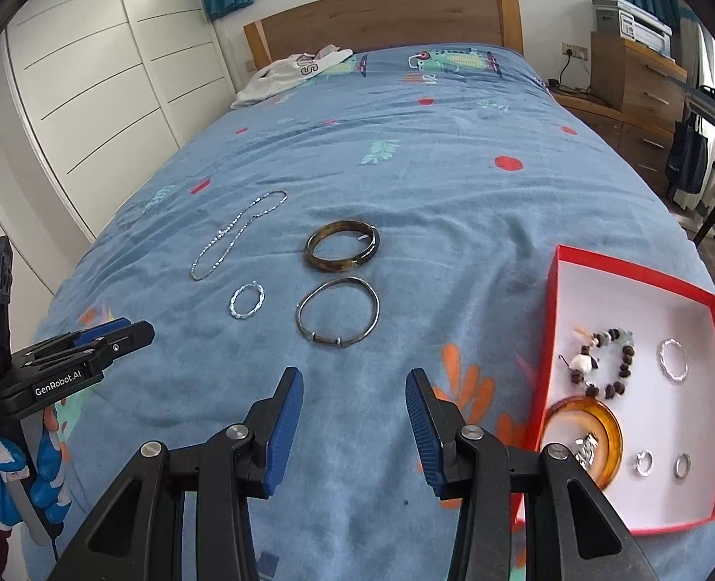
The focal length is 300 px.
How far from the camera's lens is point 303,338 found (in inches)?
9.36

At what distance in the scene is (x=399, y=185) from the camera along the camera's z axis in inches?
14.09

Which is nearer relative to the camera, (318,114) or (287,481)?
(287,481)

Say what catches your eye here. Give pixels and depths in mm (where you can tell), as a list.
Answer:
- bead bracelet (605, 367)
- silver necklace (236, 233)
- twisted silver ring (247, 300)
- amber bangle (609, 428)
- brown bangle (342, 246)
- red box (563, 308): 201 mm

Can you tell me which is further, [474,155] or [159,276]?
[474,155]

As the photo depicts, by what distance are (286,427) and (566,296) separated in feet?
0.776

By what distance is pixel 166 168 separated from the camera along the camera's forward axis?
76.2 centimetres

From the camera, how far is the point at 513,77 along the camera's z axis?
81.0 centimetres

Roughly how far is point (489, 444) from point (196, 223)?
1.533 ft

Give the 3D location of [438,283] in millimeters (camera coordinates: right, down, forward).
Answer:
(69, -6, 247)

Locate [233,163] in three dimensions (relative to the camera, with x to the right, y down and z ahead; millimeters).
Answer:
(-258, -268, 544)

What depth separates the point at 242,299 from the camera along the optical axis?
10.97 inches

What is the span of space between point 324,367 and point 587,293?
0.231 metres

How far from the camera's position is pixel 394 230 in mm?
300

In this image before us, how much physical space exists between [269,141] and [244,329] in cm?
50.2

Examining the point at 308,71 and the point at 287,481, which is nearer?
the point at 287,481

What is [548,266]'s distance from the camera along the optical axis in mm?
231

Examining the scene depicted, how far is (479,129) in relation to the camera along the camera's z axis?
46.7cm
